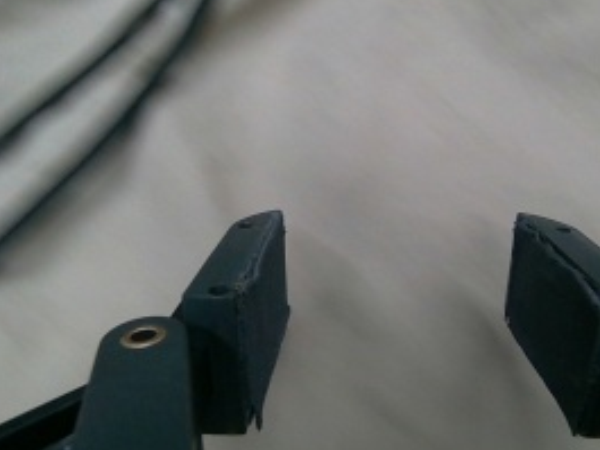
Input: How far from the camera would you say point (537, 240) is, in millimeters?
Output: 90
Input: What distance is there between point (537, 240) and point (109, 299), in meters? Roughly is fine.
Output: 0.12
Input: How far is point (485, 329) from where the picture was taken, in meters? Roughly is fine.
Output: 0.14
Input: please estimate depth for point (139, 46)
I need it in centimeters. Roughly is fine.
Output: 19
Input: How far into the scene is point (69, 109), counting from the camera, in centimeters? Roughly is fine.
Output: 18
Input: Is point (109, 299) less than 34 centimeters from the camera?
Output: Yes.
